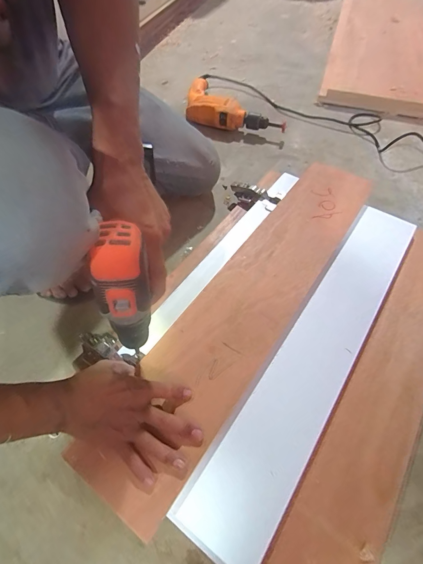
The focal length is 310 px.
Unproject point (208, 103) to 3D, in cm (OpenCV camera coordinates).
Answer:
(-0.8, -47.6, 81.4)

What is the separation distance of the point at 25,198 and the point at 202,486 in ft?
1.178

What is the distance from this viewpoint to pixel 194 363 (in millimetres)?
422

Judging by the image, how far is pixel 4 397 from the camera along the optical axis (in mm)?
285

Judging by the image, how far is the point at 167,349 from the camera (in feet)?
1.433

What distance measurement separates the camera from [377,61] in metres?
1.049

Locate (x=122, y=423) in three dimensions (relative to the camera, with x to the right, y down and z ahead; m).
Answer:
(-0.102, 0.163, 0.351)

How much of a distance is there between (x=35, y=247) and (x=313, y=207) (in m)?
0.521

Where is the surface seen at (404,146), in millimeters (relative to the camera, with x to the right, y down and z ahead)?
(505, -355, 799)

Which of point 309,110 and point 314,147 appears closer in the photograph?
point 314,147

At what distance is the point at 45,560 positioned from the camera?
0.349 m

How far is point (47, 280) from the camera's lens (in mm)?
228

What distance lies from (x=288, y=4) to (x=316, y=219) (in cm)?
160.5

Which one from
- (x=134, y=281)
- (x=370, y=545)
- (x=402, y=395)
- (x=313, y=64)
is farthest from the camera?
(x=313, y=64)

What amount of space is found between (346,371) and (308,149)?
1.992 ft

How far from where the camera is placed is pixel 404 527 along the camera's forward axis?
370 millimetres

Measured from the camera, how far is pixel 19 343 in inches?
19.30

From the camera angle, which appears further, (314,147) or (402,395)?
(314,147)

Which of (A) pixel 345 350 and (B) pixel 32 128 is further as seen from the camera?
(A) pixel 345 350

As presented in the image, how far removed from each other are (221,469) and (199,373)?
11.7cm

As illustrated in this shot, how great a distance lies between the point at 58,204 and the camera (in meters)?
0.198

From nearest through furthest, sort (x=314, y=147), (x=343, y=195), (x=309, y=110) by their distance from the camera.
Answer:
(x=343, y=195) < (x=314, y=147) < (x=309, y=110)

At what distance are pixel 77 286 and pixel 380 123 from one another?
908 mm
